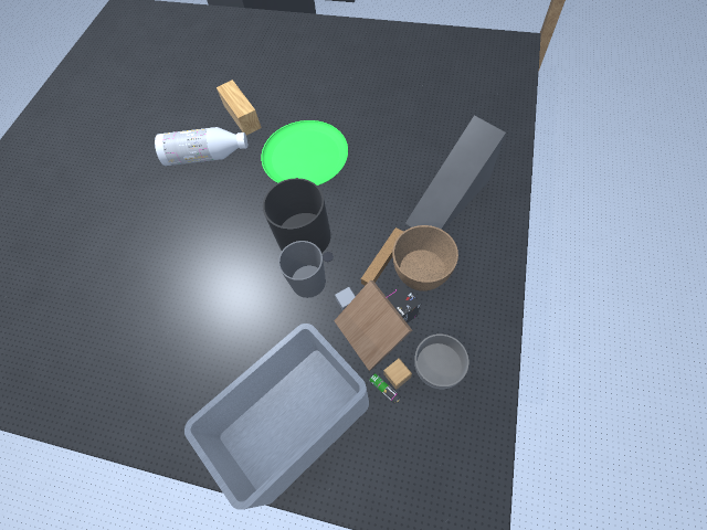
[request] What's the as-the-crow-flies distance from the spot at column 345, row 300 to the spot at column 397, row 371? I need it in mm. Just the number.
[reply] 137
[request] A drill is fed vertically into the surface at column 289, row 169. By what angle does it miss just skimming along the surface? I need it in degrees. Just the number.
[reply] 90
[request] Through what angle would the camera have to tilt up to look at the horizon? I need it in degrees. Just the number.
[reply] 63
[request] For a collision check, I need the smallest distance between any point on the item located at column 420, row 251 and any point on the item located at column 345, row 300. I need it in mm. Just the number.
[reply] 76
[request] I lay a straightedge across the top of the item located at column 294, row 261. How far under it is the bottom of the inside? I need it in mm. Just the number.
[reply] 73
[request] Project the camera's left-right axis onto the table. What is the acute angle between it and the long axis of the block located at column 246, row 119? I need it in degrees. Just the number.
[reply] 57
